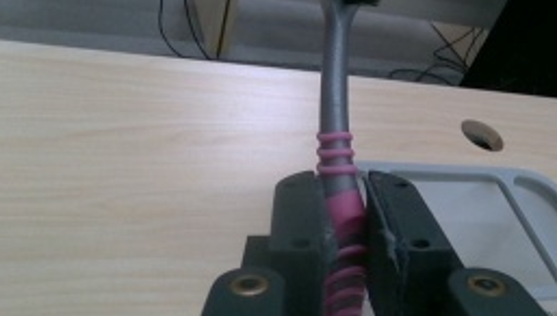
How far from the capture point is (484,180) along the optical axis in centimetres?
24.8

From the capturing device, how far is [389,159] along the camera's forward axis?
0.419 m

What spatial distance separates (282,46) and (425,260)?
172.7cm

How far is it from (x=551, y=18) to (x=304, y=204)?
4.877 feet

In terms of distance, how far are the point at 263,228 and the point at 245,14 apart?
5.137 ft

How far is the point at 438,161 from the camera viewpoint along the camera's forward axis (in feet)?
1.428

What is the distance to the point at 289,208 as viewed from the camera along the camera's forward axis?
0.090m

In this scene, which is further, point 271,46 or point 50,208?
point 271,46

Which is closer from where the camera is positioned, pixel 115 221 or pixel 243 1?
pixel 115 221

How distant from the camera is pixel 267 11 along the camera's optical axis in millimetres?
1819

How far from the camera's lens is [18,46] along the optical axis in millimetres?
404

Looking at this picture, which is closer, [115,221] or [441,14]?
[115,221]

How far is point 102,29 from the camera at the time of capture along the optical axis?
156.0 cm

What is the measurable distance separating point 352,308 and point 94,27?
5.395 ft

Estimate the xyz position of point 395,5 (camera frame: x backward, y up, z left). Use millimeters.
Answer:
(-1649, 531, -409)

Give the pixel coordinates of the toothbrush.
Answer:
(343, 234)

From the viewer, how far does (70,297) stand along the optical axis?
0.259 metres

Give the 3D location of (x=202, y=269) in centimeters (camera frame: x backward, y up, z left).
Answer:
(-29.2, -7.0, 4.7)
